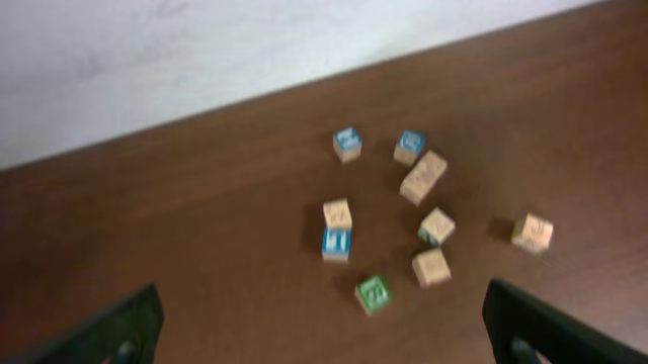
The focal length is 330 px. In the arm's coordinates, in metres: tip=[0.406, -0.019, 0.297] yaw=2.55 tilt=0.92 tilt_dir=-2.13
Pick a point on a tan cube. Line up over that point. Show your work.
Tan cube: pixel (534, 229)
Where the gripper would land: (335, 334)
Error right in the image ≈ 0.239 m
Error up in the image ≈ 0.114 m
Image right, in the arm's axes = (cos(yaw), sin(yaw)) = (cos(2.55), sin(2.55)) = (-0.830, 0.558)
Image up, in the arm's axes = (-sin(yaw), cos(yaw)) = (-0.558, -0.830)
Move = error right × image right + error up × image up = 0.239 × (-0.830, 0.558) + 0.114 × (-0.558, -0.830) = (-0.262, 0.039) m
New position = tip + move = (0.406, -0.019) + (-0.262, 0.039) = (0.144, 0.020) m
Distance to move = √((-0.262)² + 0.039²) = 0.265 m
Lined up before the move (within 0.02 m)? 0.265 ≥ 0.02, so no
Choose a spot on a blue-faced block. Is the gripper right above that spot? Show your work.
Blue-faced block: pixel (336, 242)
Where the gripper would land: (335, 334)
Error right in the image ≈ 0.003 m
Error up in the image ≈ 0.100 m
Image right, in the arm's axes = (cos(yaw), sin(yaw)) = (cos(2.55), sin(2.55)) = (-0.830, 0.558)
Image up, in the arm's axes = (-sin(yaw), cos(yaw)) = (-0.558, -0.830)
Move = error right × image right + error up × image up = 0.003 × (-0.830, 0.558) + 0.100 × (-0.558, -0.830) = (-0.058, -0.081) m
New position = tip + move = (0.406, -0.019) + (-0.058, -0.081) = (0.348, -0.100) m
Distance to move = √((-0.058)² + (-0.081)²) = 0.100 m
Lined up (within 0.02 m)? 0.100 ≥ 0.02, so no
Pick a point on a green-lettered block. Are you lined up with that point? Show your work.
Green-lettered block: pixel (372, 292)
Where the gripper would land: (335, 334)
Error right in the image ≈ 0.041 m
Error up in the image ≈ 0.042 m
Image right, in the arm's axes = (cos(yaw), sin(yaw)) = (cos(2.55), sin(2.55)) = (-0.830, 0.558)
Image up, in the arm's axes = (-sin(yaw), cos(yaw)) = (-0.558, -0.830)
Move = error right × image right + error up × image up = 0.041 × (-0.830, 0.558) + 0.042 × (-0.558, -0.830) = (-0.057, -0.012) m
New position = tip + move = (0.406, -0.019) + (-0.057, -0.012) = (0.349, -0.031) m
Distance to move = √((-0.057)² + (-0.012)²) = 0.058 m
Lined up (within 0.02 m)? 0.058 ≥ 0.02, so no
